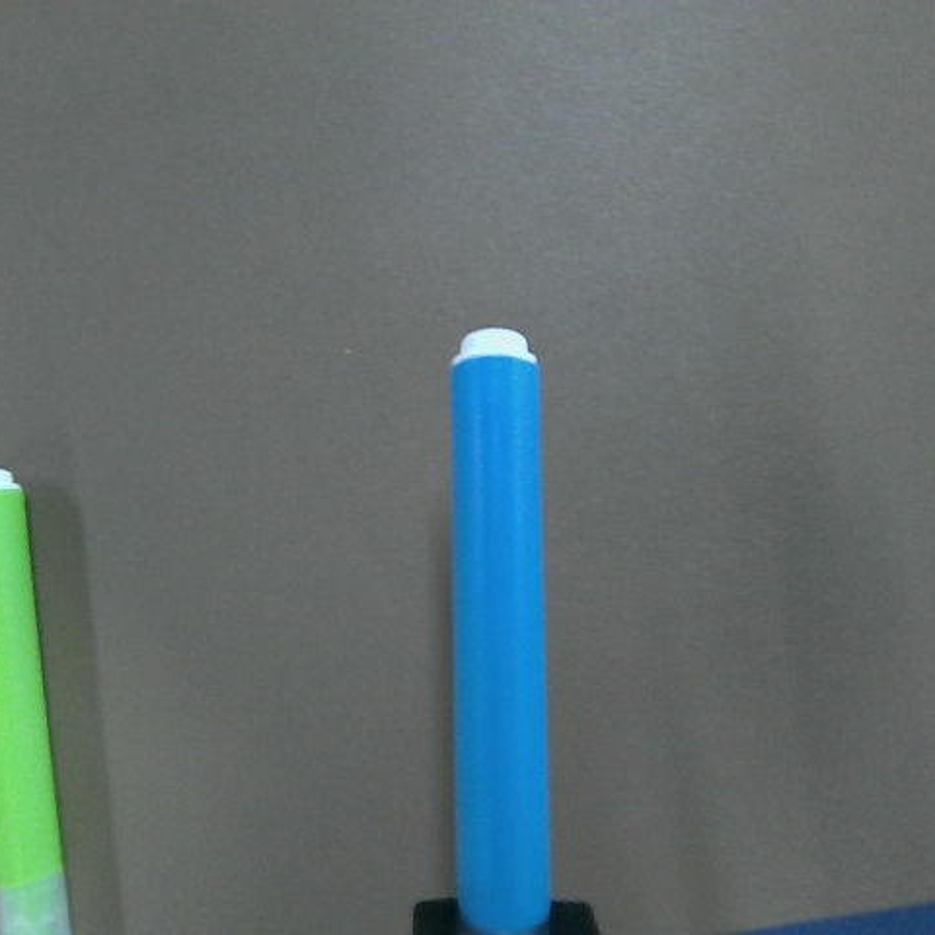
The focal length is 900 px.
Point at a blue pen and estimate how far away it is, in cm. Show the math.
Location: (495, 413)
Opposite edges: (454, 632), (543, 630)
Size in the image = sqrt((543 - 454)^2 + (632 - 630)^2) = 89 px
Actual size: about 1.5 cm
Distance from the camera = focal length * actual size / size in the image = 900 * 1.5 / 89 = 15.2 cm
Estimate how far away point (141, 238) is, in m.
0.227
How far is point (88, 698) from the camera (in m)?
0.218
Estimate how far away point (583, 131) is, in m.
0.217
